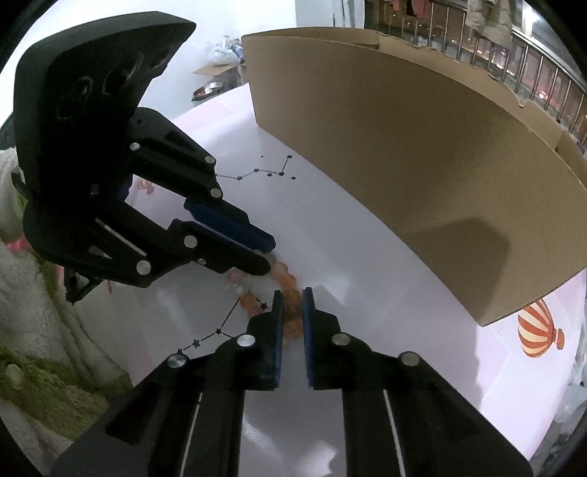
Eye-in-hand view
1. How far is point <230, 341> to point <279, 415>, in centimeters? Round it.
Looks like 6 cm.
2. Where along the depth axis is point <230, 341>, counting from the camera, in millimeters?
Around 77 mm.
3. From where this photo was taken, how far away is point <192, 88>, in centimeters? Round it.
Looks like 109 cm.
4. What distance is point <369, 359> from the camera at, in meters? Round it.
I'd say 0.07 m.
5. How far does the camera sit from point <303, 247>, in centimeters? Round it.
It's 15 cm away.
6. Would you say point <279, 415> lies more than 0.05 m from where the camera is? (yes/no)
Yes.
